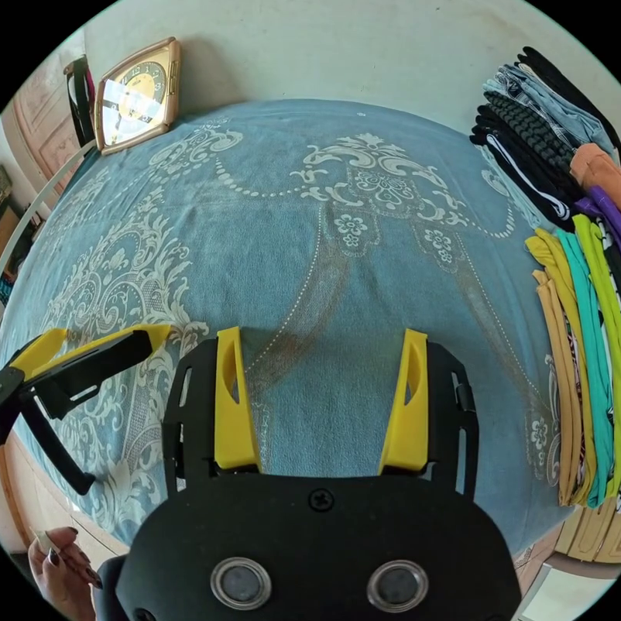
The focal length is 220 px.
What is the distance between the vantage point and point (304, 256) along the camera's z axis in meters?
0.33

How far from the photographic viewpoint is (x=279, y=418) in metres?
0.23

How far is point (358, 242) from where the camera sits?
13.40 inches

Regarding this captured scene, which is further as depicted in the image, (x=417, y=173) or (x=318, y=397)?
(x=417, y=173)

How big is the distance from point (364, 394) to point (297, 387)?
8.0cm

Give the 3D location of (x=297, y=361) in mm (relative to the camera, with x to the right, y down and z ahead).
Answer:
(-16, 62, 261)

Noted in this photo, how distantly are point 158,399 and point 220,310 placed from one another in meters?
0.15

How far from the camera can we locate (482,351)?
0.25 meters

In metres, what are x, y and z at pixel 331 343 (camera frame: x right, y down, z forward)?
(0.026, 0.041, 0.270)

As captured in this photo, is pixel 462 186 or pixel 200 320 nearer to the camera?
pixel 200 320

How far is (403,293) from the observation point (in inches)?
11.70

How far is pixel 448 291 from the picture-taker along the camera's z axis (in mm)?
298

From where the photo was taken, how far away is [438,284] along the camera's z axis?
30.4 centimetres

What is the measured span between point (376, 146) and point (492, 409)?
65.7 centimetres

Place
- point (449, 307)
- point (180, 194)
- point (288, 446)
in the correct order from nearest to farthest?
point (288, 446)
point (449, 307)
point (180, 194)

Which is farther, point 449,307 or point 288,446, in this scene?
point 449,307

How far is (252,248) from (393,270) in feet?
0.74

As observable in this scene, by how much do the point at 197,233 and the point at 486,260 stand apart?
54.3cm

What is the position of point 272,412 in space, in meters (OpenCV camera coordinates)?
(-0.046, 0.117, 0.236)

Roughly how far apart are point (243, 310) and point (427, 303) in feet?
0.86

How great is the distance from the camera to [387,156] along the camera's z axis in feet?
1.57

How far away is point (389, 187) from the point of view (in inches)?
16.32

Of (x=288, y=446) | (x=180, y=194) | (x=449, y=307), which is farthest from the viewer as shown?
(x=180, y=194)
